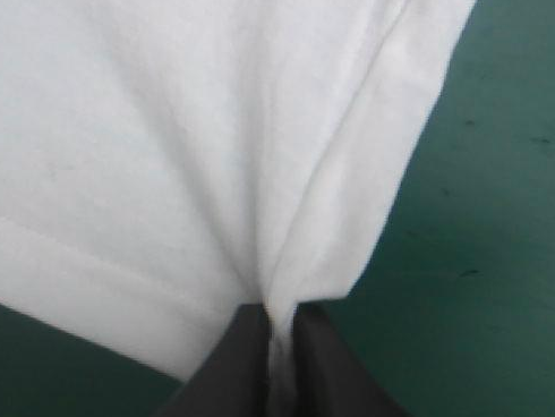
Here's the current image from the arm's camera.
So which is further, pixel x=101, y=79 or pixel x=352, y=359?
Of pixel x=101, y=79 and pixel x=352, y=359, the one sitting further away is pixel x=101, y=79.
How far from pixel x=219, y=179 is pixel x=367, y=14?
In the real scene, pixel x=367, y=14 and pixel x=219, y=179 are separated by 5.6 cm, point to point.
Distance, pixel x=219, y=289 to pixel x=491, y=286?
Pixel x=219, y=289 and pixel x=491, y=286 sit about 7.4 cm from each other.
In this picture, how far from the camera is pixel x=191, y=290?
The range from the camera to pixel x=191, y=290 is 15.1 cm.
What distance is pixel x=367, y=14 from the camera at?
The range from the camera to pixel x=367, y=14 is 14.0 cm.
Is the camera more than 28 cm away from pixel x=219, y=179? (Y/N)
N.
